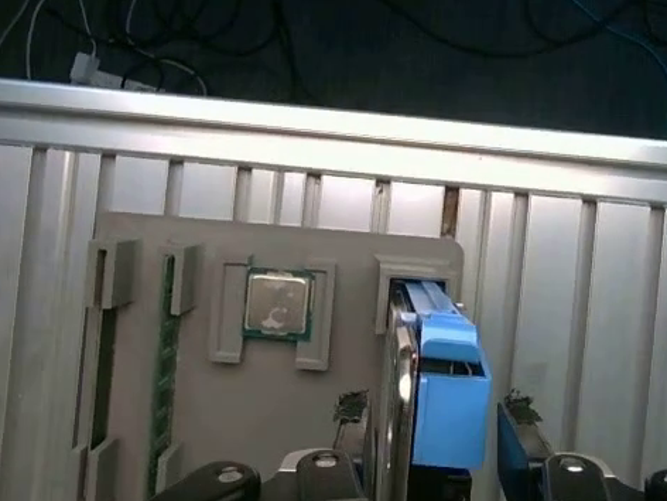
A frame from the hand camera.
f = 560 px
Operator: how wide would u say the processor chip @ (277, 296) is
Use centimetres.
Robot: about 3 cm
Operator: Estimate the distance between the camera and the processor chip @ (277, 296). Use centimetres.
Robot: about 30 cm
